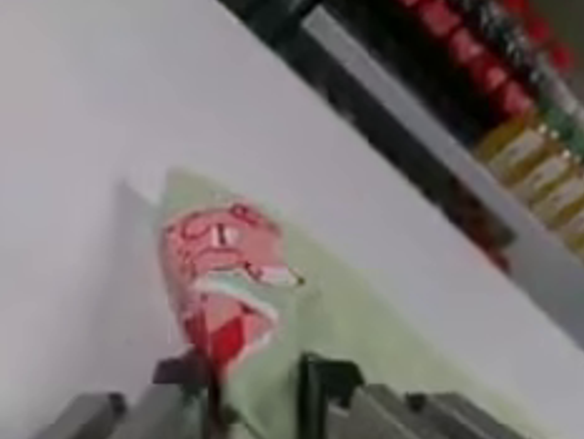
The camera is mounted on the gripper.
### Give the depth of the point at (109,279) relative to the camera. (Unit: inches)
9.9 inches

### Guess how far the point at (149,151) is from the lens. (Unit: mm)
325 millimetres

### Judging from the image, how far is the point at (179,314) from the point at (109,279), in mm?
27 millimetres

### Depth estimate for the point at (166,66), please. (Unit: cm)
39.5 centimetres

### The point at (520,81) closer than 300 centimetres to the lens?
yes

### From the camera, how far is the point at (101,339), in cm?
23.0 centimetres

